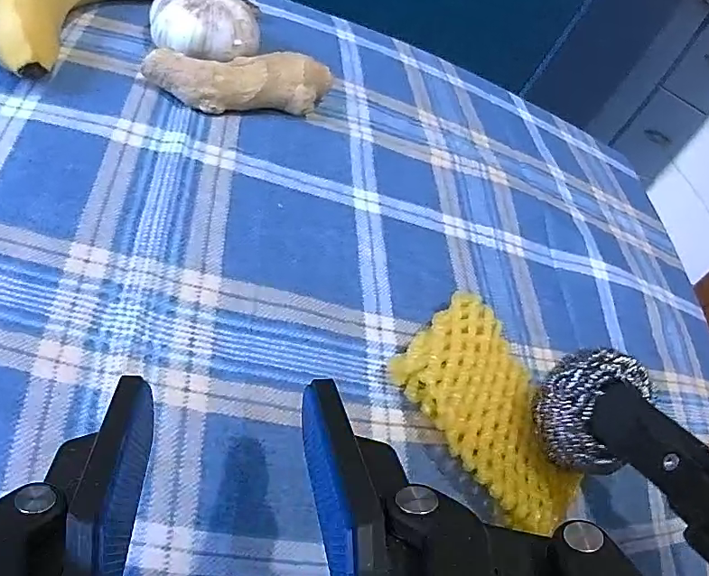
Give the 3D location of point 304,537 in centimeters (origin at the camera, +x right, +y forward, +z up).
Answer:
(-1.1, 14.6, -7.1)

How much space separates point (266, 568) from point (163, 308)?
85 millimetres

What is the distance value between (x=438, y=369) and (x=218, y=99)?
14.3 centimetres

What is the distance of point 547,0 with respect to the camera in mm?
665

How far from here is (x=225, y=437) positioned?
6.01 inches

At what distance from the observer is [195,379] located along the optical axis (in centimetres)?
15.8

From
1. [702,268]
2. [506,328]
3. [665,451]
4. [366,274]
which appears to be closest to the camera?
[665,451]

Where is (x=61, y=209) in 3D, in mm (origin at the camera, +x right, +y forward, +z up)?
(-98, 168, 26)

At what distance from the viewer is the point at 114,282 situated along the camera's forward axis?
0.533 ft

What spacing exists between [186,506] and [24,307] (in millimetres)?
75

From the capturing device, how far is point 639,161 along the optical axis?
1209 millimetres

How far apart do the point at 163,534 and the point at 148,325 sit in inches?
2.53

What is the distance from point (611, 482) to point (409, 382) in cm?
11.7

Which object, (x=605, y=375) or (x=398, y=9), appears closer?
(x=605, y=375)

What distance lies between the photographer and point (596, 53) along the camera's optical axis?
805mm

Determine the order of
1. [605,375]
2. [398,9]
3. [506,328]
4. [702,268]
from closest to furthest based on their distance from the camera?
[605,375] → [506,328] → [398,9] → [702,268]

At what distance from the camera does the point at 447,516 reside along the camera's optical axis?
0.081 metres

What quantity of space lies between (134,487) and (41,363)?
67mm

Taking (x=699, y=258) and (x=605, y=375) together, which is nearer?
(x=605, y=375)

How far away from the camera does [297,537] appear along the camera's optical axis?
14.5 centimetres

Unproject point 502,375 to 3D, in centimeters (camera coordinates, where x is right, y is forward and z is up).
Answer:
(5.6, 20.3, -3.3)

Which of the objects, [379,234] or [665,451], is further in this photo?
[379,234]

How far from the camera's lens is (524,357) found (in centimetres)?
23.5
